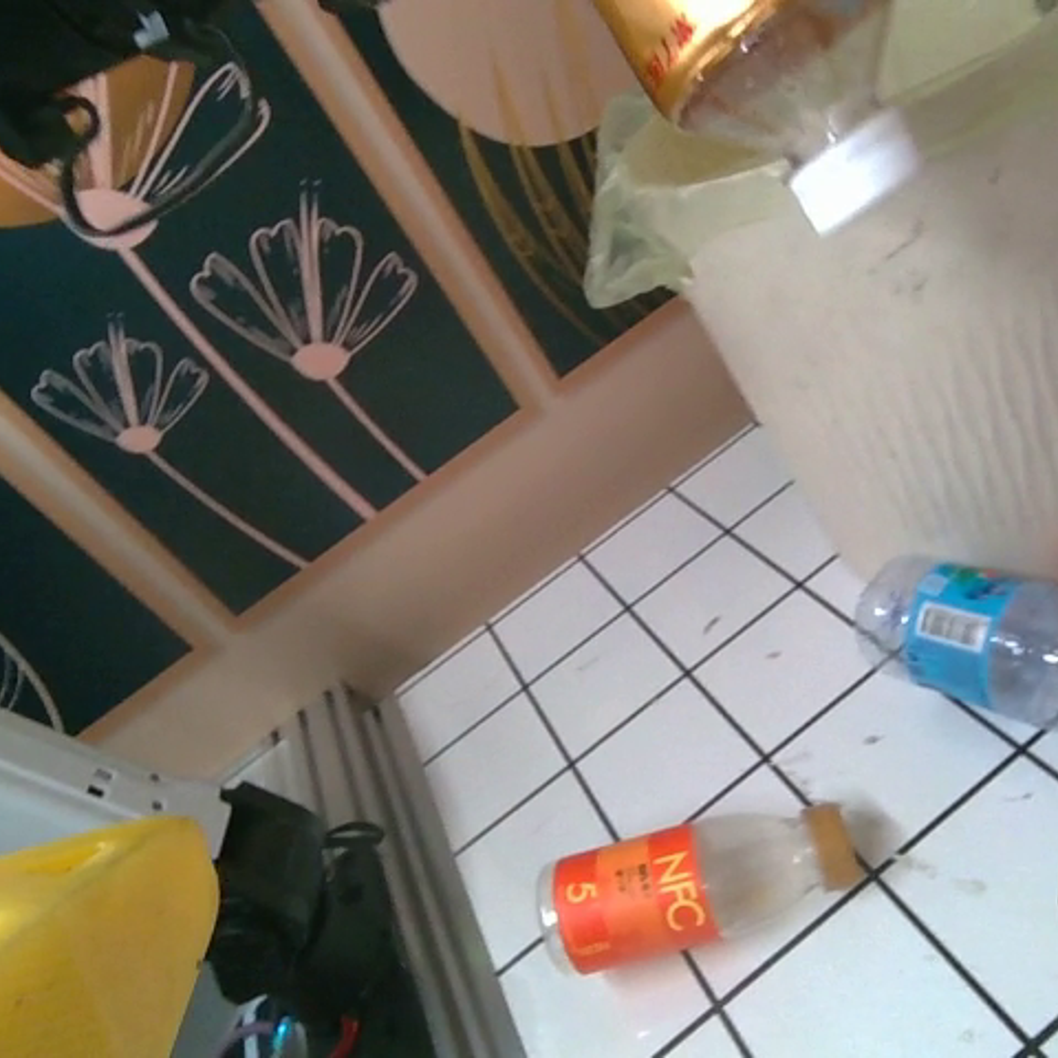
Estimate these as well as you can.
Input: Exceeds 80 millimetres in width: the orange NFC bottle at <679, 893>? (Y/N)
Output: N
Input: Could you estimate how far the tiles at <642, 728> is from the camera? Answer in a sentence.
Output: The camera is 580 millimetres from the tiles at <642, 728>.
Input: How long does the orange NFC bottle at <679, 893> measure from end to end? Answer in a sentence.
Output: That's around 158 millimetres.
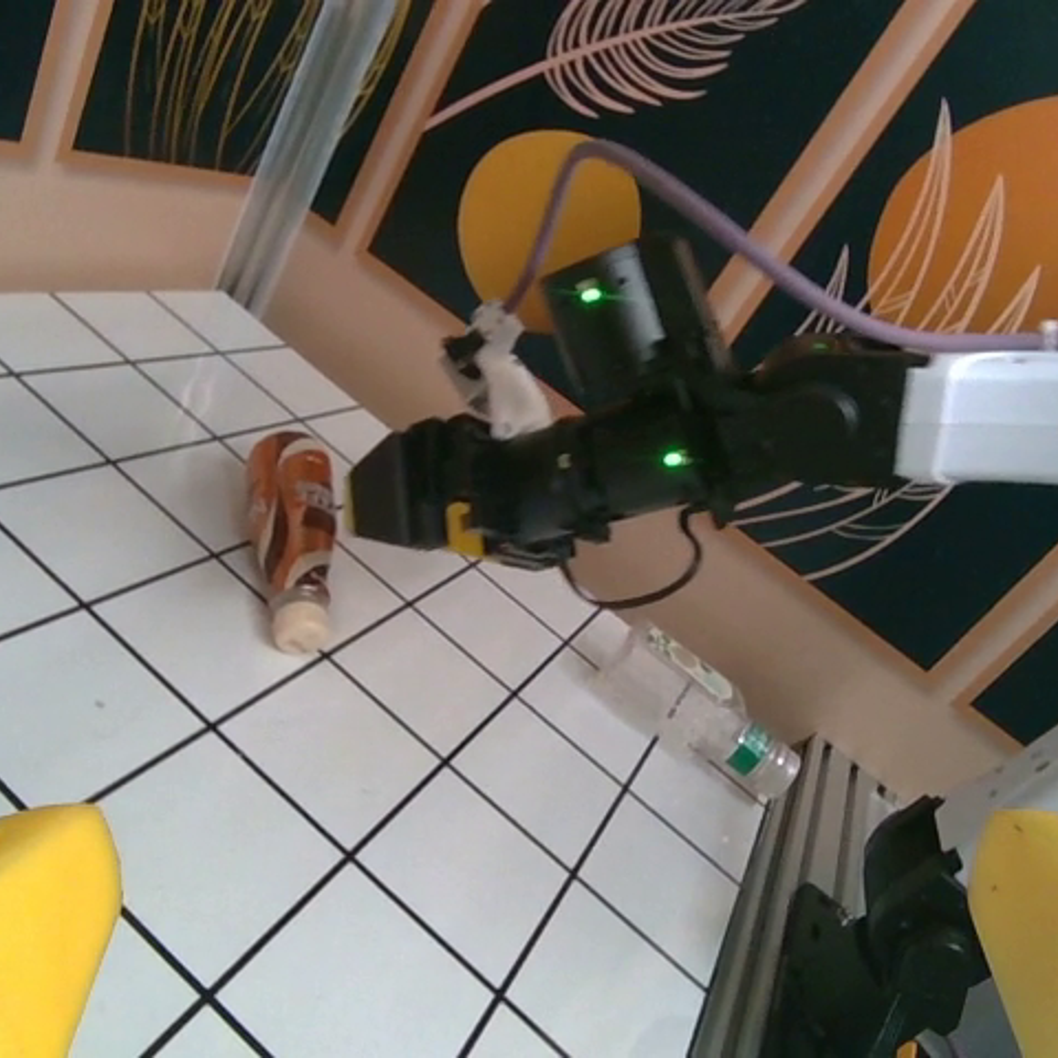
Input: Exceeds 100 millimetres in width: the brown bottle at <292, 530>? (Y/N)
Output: N
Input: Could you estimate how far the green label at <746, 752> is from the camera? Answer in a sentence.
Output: The camera is 652 millimetres from the green label at <746, 752>.
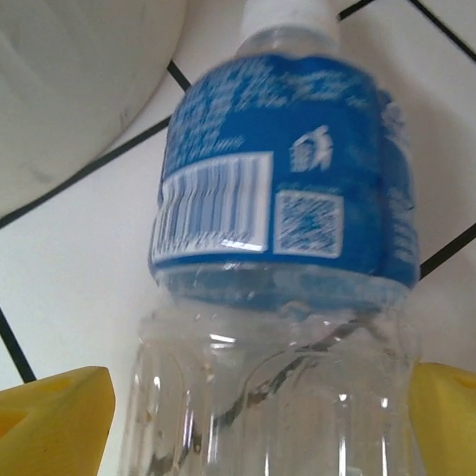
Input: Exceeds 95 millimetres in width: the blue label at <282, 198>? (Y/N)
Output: N
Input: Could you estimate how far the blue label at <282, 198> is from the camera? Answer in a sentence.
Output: The camera is 71 millimetres from the blue label at <282, 198>.
